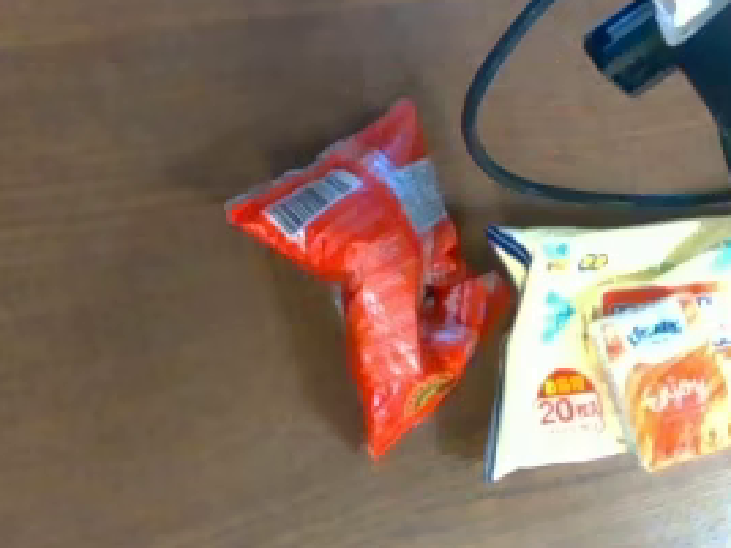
1. how far away is the spot at pixel (1, 28) from the camera in this shot
(in m)
~0.424 m
2. Length of the straight line joining the spot at pixel (631, 279) and the spot at pixel (721, 216), in m?
~0.078 m
3. Tell me how far into the scene the spot at pixel (721, 216) sits, measured from the camera. (in m)
~0.491 m
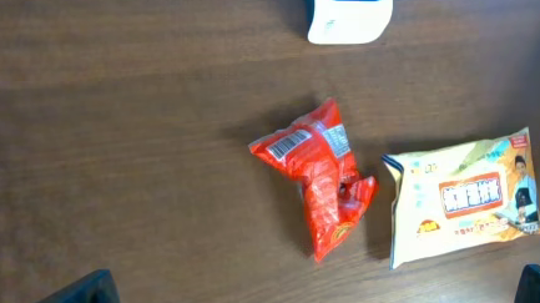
4. how far away is the spot at pixel (309, 135) from the camera in this shot
(in m)
~0.414 m
5. Length of the straight line joining the spot at pixel (309, 135) and the spot at pixel (313, 52), in m?
~0.120 m
6. Tell me how far into the scene the spot at pixel (313, 52) sits, measured from the camera. (in m)
~0.478 m
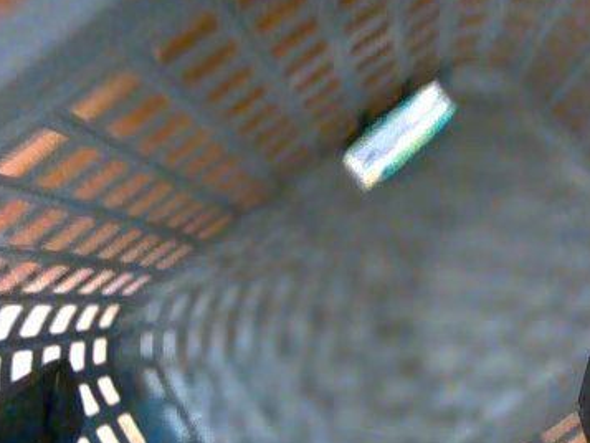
7. how far away is the spot at pixel (420, 121) from the camera in this shot
(in m)
~0.330 m
8. Length of the straight line joining the spot at pixel (452, 215) and the spot at pixel (268, 404), in m?
~0.184 m
9. Tell me how far into the scene the spot at pixel (382, 258) sits, measured from the camera. (in m)
~0.376 m
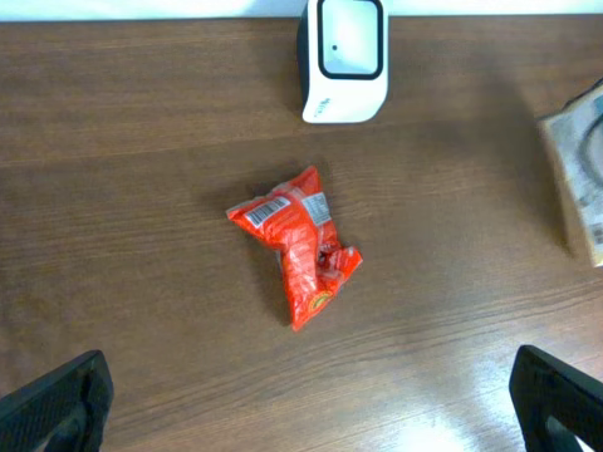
10. how far away is the spot at pixel (526, 256) from the camera in this shot
(in m)
~0.530 m
11. Length of the straight line joining the spot at pixel (537, 195) and the spot at pixel (287, 191), in m?
~0.363 m
12. Tell me how far into the scene the spot at pixel (393, 322) sits, measured from the camera. (in m)
~0.471 m
